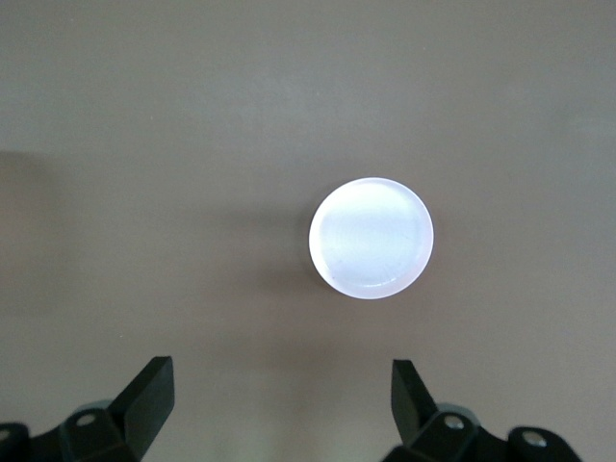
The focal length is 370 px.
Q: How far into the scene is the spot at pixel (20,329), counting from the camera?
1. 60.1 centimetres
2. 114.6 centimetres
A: 1. 60.1 centimetres
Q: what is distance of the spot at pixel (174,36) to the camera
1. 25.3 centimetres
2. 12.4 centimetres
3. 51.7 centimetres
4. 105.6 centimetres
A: 3. 51.7 centimetres
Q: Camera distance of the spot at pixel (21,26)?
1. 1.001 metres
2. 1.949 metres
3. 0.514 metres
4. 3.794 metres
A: 3. 0.514 metres
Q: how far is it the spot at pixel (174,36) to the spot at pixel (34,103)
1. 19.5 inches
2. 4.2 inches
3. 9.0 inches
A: 3. 9.0 inches
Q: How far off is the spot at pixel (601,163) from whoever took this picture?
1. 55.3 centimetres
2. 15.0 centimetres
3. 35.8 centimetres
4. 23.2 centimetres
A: 1. 55.3 centimetres
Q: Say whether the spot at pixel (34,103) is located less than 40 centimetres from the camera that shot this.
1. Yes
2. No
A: 2. No
